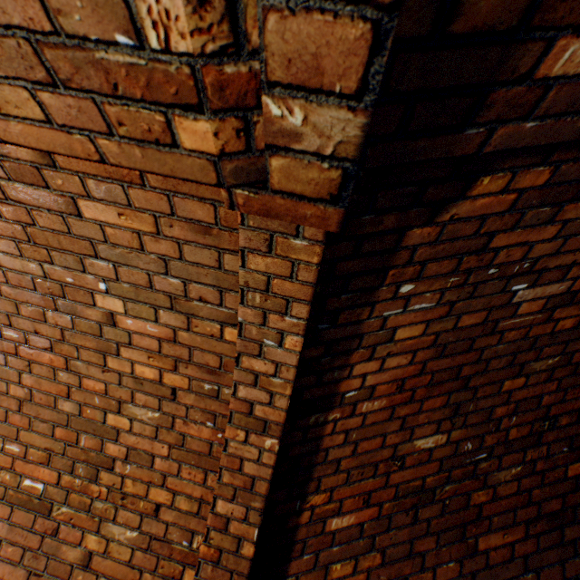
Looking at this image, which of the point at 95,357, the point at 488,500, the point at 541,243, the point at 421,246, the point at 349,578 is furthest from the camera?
the point at 488,500

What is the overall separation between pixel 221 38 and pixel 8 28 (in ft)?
1.29

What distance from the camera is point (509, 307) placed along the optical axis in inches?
60.1

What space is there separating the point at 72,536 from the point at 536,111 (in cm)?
281

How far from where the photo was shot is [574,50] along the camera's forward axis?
601mm

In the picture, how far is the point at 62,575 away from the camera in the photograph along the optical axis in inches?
64.9

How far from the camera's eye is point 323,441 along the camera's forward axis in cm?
164

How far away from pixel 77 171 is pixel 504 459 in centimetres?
267

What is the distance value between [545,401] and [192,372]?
2156 mm

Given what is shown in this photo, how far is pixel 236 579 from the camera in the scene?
57.3 inches

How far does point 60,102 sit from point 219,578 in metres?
2.04

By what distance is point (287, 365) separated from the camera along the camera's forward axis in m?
1.22

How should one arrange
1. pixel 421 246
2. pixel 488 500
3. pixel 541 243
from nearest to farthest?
pixel 421 246, pixel 541 243, pixel 488 500

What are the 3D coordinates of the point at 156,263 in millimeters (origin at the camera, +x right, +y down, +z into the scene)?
(-527, -105, 1143)

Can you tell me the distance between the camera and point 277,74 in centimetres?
51

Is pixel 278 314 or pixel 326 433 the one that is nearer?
pixel 278 314

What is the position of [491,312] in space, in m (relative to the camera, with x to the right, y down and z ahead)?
(1.05, 0.12, 1.51)

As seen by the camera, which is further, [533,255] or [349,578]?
[349,578]

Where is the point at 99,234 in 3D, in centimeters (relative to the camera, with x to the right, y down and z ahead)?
(-73, -21, 111)

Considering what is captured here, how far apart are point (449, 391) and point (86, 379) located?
205 centimetres

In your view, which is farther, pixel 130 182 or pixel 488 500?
pixel 488 500

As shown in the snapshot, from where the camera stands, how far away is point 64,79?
1.86ft

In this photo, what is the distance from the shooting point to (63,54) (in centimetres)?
53
